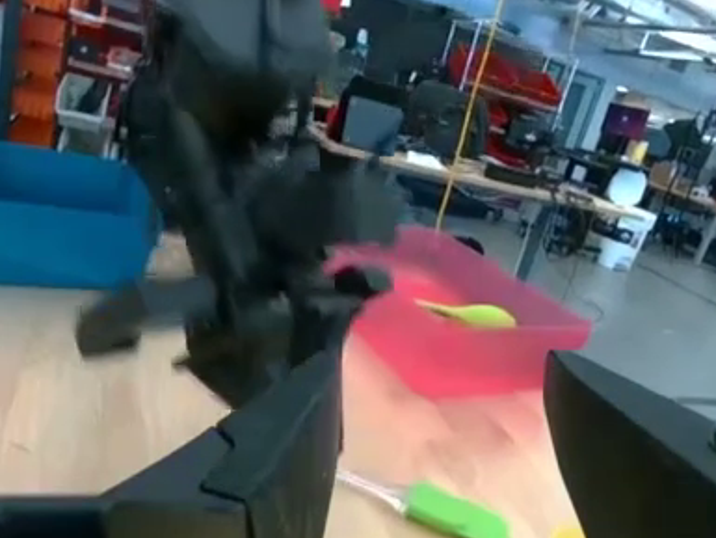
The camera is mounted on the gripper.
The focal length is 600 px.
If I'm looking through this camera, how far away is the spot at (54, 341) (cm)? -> It's roughly 41.1 centimetres from the lens.
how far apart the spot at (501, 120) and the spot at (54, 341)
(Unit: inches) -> approx 164.2 inches
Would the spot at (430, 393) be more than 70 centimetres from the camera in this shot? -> No
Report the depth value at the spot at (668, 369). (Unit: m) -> 3.139 metres from the camera.
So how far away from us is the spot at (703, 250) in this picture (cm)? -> Approximately 517.6 centimetres.
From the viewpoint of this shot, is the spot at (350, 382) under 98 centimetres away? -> Yes
